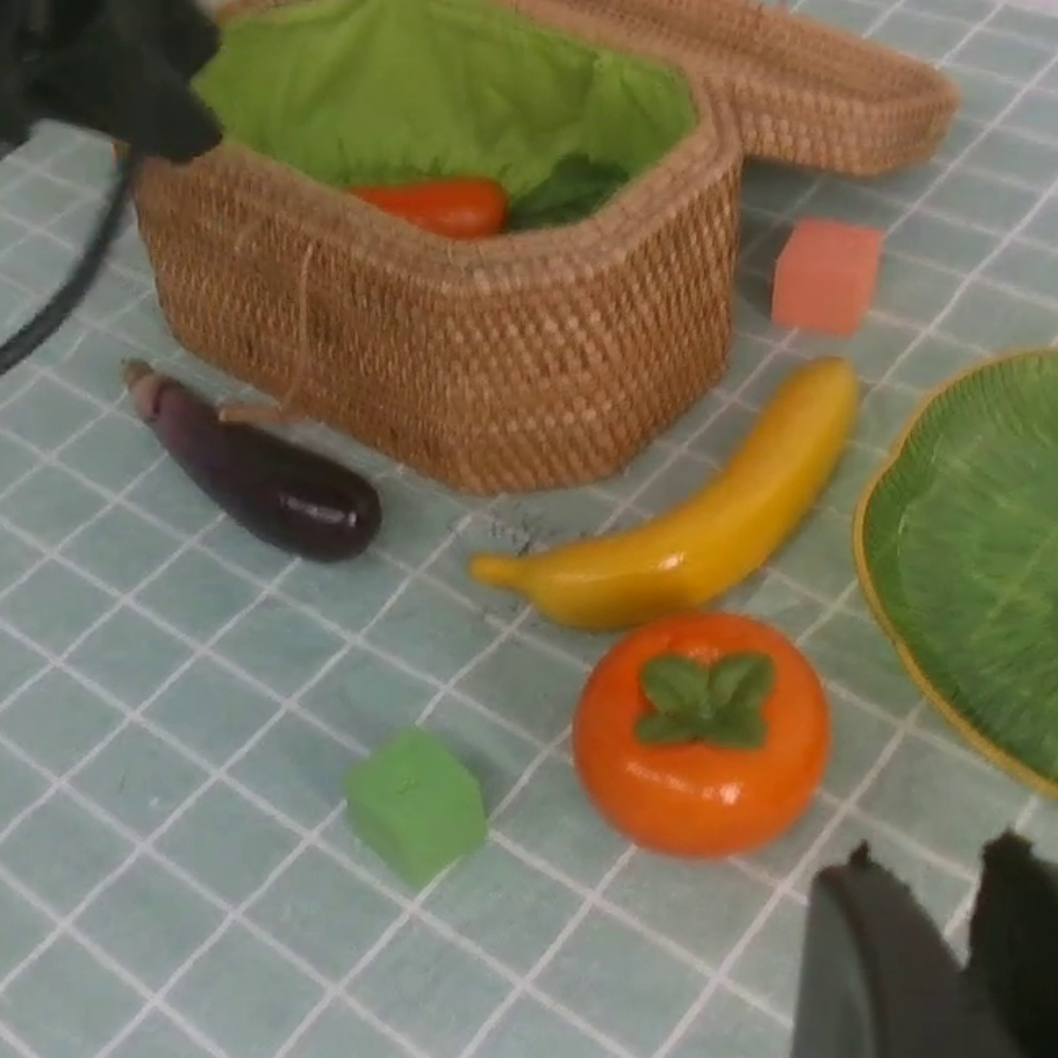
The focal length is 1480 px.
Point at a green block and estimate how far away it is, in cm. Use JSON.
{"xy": [416, 803], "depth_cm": 50.3}
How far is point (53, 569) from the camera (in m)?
0.651
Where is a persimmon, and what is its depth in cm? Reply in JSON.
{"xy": [696, 737], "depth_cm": 47.3}
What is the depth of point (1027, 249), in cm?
68.8
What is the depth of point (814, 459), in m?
0.587
